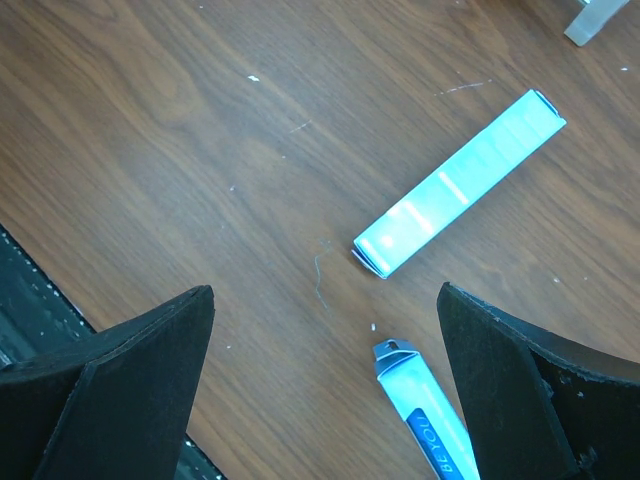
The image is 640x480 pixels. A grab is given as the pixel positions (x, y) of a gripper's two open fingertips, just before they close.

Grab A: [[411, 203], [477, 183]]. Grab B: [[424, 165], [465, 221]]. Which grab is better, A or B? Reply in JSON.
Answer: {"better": "B", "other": "too_narrow"}

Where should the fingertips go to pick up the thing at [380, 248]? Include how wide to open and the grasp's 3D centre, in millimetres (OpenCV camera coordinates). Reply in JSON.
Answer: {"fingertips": [[421, 162], [472, 219]], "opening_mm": 55, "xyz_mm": [87, -40, 286]}

